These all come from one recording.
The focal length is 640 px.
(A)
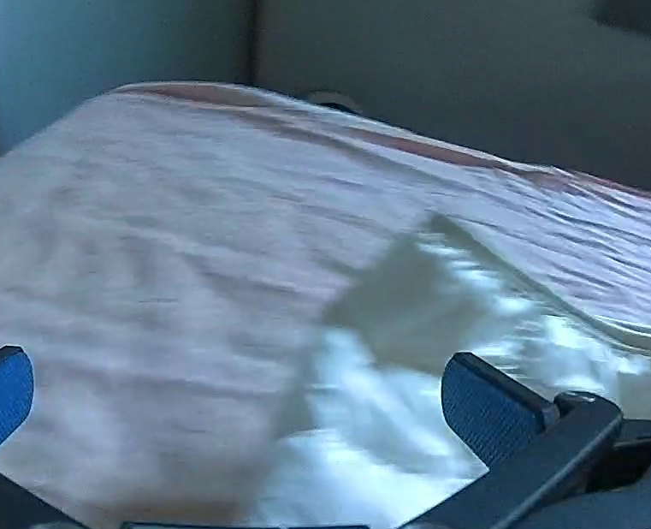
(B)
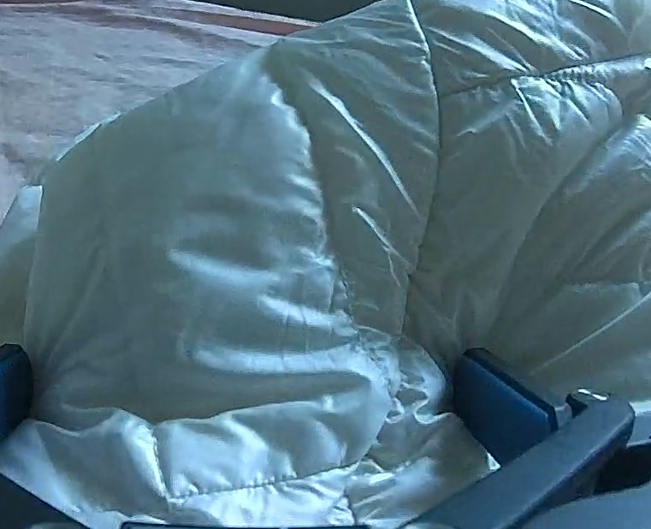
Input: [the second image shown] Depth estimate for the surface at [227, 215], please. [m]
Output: 0.133
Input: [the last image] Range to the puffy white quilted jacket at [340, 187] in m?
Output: 0.139
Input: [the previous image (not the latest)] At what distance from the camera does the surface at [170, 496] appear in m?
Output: 0.231
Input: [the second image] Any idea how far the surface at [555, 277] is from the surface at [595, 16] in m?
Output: 0.071
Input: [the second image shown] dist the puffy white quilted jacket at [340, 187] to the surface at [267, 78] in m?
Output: 0.031
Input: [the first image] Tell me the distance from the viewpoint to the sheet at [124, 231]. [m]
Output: 0.359
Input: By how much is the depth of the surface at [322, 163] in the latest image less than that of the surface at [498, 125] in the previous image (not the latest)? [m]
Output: 1.173
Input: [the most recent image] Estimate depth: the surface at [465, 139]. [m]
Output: 0.145
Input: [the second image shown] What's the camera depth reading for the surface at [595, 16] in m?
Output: 0.154
